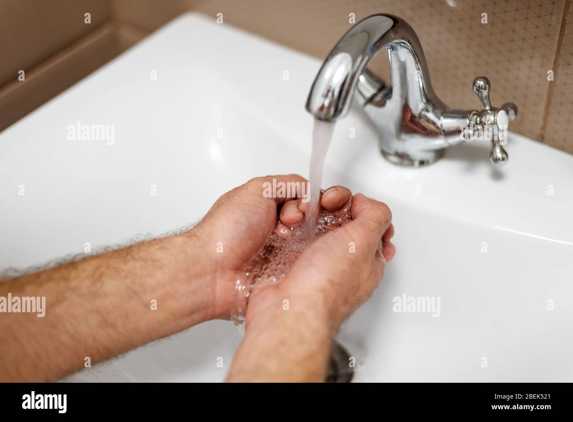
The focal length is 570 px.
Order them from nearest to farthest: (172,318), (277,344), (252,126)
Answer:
(277,344), (172,318), (252,126)

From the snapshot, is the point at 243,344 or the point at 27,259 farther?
the point at 27,259

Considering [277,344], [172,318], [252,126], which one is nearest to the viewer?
[277,344]

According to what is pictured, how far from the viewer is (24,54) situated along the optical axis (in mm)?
787

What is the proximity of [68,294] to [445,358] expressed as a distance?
38cm

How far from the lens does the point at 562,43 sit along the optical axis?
56 cm

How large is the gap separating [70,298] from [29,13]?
1.45 feet

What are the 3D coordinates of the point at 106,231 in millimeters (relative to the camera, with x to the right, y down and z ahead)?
(-210, 24, 664)

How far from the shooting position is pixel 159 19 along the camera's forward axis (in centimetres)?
89

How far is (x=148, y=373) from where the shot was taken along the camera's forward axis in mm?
627

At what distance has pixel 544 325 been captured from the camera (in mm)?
559

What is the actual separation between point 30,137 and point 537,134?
59cm

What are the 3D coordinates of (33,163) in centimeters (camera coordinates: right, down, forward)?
(-29, -5, 66)

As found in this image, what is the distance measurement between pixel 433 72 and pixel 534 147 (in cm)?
14

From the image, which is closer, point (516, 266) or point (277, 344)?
point (277, 344)

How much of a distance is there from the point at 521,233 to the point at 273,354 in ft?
0.96

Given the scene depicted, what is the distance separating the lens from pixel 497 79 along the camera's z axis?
629 mm

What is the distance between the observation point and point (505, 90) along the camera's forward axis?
2.07 ft

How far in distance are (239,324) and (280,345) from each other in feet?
0.49

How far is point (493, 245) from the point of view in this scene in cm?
59

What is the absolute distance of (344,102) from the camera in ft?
1.46

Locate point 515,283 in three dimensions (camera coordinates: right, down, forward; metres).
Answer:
(0.23, 0.07, 0.59)
